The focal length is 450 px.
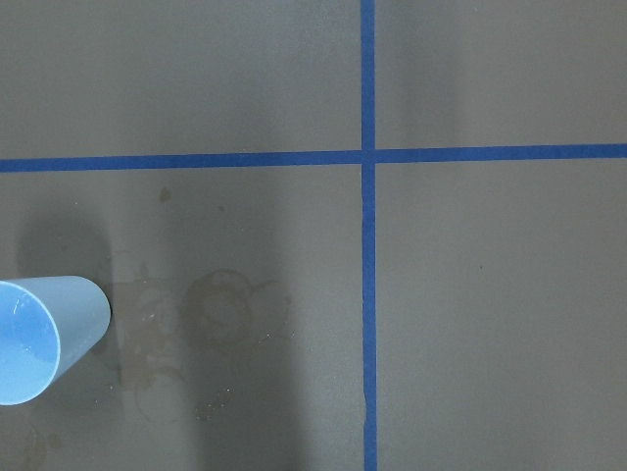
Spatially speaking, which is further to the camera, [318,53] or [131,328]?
[131,328]

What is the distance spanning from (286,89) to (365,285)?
15.7cm

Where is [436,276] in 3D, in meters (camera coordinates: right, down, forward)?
(0.092, 0.032, 0.338)

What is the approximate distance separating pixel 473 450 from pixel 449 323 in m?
0.101

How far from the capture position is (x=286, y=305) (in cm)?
34.5

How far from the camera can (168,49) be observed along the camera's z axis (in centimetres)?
33.6

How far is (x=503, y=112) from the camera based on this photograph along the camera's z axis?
326mm

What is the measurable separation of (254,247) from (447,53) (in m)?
0.200

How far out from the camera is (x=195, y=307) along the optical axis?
1.146 ft

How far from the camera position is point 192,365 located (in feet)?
1.157

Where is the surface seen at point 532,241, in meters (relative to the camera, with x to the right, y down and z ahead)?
(0.161, 0.006, 0.332)

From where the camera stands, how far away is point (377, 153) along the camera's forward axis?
33.3cm

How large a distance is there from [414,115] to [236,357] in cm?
22.7

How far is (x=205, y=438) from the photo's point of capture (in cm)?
35.6

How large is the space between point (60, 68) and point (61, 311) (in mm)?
187

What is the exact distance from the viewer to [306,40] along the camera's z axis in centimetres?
33.0

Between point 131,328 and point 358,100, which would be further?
point 131,328

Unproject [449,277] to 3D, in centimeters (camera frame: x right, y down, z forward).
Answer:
(10.1, 3.2, 33.7)

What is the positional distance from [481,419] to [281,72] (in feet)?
0.988

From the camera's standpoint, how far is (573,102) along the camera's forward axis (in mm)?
323

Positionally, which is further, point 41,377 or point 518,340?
point 518,340
